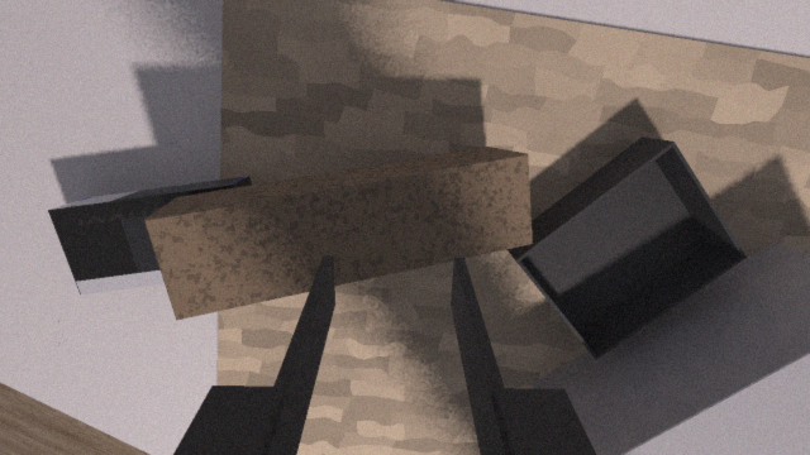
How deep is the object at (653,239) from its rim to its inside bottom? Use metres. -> 0.025
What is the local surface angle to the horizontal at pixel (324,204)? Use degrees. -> 12
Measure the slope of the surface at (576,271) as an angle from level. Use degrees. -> 0
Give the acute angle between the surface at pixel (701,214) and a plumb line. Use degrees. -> 0
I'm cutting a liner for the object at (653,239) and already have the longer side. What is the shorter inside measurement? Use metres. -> 0.073
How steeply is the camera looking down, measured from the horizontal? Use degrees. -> 73
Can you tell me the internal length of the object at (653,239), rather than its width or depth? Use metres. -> 0.089
